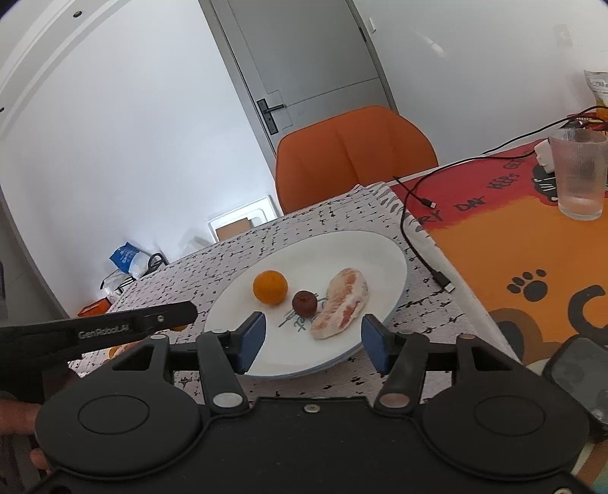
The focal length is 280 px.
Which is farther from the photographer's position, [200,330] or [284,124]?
[284,124]

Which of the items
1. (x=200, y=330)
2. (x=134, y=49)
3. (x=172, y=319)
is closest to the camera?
(x=172, y=319)

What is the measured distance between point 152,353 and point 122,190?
2.161 m

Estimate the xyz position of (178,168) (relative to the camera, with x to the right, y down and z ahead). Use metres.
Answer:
(-0.884, -0.549, 1.674)

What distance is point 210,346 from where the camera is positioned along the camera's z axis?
0.082 m

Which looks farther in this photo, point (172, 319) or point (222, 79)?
point (222, 79)

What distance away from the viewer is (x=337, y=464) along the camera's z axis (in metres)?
0.039

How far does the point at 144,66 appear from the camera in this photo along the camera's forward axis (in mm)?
1339

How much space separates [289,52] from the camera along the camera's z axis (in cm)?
139.8

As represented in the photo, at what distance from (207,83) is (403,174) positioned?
1399 millimetres

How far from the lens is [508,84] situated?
1.845ft

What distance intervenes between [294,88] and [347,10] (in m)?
0.649

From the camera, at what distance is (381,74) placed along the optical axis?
57.71 inches

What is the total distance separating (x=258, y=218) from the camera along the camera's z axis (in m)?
1.826

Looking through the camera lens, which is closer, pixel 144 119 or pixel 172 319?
pixel 172 319

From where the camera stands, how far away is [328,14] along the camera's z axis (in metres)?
1.289

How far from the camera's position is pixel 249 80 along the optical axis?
4.794ft

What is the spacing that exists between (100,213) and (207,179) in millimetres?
988

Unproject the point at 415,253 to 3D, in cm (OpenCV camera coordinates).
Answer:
(10.6, 0.2, 27.9)

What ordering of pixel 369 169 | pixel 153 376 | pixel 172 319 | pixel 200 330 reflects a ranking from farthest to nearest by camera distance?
pixel 369 169, pixel 200 330, pixel 172 319, pixel 153 376

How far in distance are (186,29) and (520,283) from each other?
6.730 feet

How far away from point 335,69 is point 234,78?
2.021ft

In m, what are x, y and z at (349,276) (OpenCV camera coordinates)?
(0.036, 0.024, 0.272)
